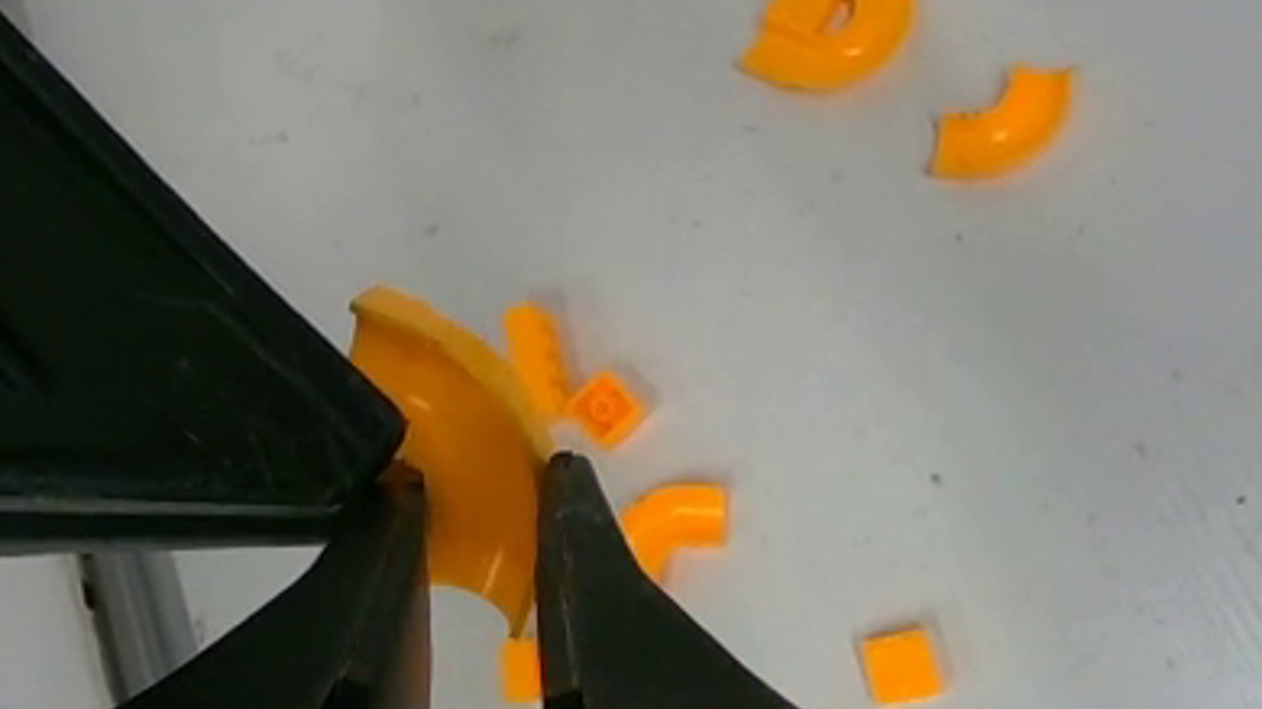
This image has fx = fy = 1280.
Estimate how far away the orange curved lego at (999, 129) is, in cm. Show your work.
Real span: about 4.2 cm
Opposite edges: (936, 173), (1072, 80)
Apparent span = sqrt((1072 - 936)^2 + (173 - 80)^2) = 165 px
Depth = focal length * real span / apparent span = 1280 * 4.2 / 165 = 32.6 cm
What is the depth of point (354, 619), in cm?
9.6
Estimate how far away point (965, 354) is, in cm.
33.1
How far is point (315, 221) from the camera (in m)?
0.407
